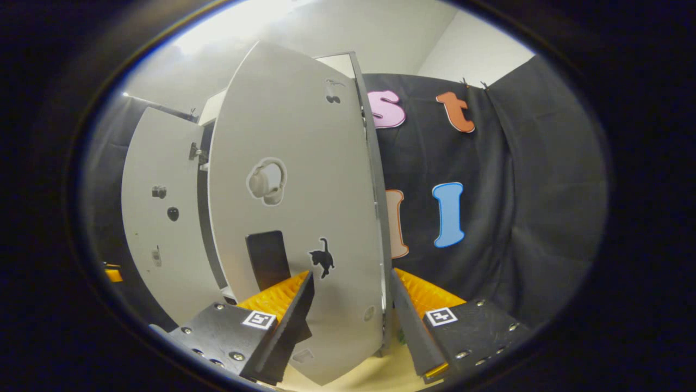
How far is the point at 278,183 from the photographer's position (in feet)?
0.57

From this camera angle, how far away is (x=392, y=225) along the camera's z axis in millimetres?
674

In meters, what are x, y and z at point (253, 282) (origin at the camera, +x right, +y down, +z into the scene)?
(-0.084, 0.082, 0.120)

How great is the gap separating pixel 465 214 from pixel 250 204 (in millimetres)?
796

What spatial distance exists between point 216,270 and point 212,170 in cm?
49.0

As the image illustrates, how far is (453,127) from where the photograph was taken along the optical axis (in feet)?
2.13

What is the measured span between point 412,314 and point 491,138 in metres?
0.99

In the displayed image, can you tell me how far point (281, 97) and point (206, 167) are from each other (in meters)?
0.40

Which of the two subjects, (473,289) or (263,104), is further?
(473,289)

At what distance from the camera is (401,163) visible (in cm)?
66.5

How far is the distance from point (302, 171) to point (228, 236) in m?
0.12

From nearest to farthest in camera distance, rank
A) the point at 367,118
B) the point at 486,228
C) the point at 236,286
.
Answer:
the point at 236,286
the point at 367,118
the point at 486,228

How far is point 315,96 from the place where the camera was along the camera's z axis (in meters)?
0.22

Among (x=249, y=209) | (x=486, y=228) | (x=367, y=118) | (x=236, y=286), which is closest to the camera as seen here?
(x=236, y=286)

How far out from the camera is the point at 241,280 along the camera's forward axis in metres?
0.11

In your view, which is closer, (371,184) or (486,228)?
(371,184)

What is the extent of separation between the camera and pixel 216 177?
0.350ft

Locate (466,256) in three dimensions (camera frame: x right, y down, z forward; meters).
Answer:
(0.562, 0.301, 0.653)

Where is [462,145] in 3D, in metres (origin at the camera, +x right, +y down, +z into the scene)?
(0.525, -0.286, 0.646)

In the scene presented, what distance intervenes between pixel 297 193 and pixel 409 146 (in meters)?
0.61

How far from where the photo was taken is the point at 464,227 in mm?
653

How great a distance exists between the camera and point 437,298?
3.46 inches
